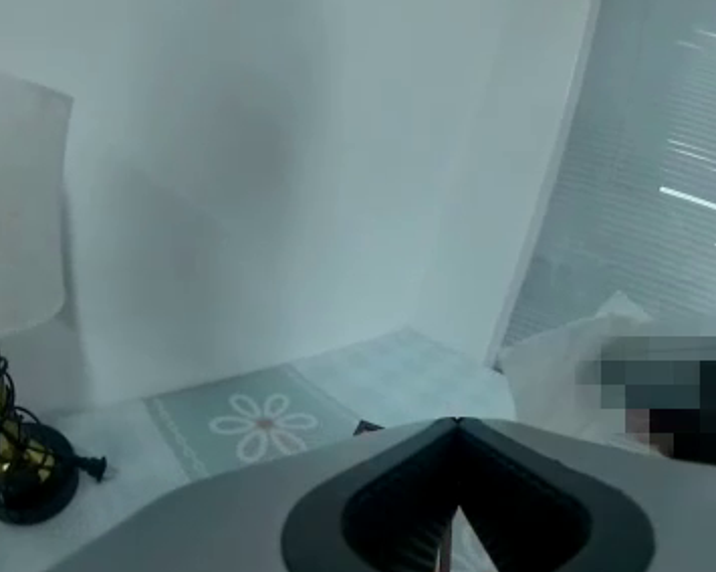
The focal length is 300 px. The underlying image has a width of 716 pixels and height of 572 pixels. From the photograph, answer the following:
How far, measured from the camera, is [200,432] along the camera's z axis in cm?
42.7

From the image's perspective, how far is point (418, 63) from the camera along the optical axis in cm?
60.2

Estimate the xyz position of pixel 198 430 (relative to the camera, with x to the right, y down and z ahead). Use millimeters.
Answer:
(-239, 202, 429)

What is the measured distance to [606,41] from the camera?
57.6 cm

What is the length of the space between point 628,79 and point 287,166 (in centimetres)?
97.6

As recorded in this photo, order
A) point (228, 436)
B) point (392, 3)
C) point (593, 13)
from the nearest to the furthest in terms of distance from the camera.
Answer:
1. point (228, 436)
2. point (392, 3)
3. point (593, 13)

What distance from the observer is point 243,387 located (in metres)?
0.55

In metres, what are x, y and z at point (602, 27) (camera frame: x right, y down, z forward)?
(0.707, -0.870, 0.577)

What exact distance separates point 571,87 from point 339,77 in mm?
713

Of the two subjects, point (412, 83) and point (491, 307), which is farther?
point (491, 307)

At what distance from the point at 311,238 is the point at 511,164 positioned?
62.4 cm

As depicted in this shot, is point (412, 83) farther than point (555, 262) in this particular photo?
No

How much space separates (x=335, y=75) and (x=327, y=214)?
0.843 feet

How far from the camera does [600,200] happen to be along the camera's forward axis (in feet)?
2.09

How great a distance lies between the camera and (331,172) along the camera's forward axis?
0.58m

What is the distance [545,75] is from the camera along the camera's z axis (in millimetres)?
698

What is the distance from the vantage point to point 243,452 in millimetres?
412
